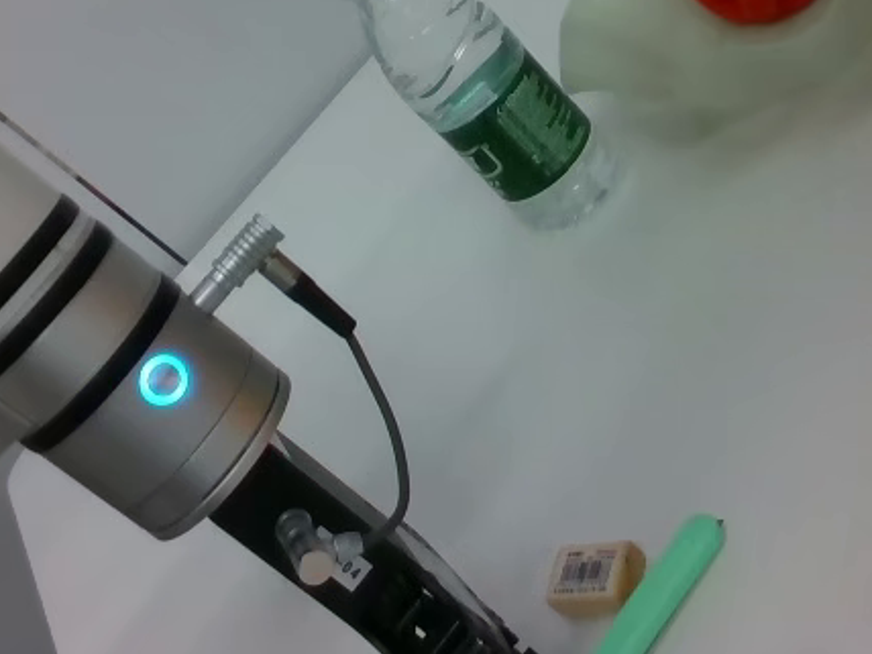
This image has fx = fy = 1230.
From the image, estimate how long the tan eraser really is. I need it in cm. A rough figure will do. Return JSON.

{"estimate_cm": 3}

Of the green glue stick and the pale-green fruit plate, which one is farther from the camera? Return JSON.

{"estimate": "pale-green fruit plate"}

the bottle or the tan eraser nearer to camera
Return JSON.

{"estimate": "tan eraser"}

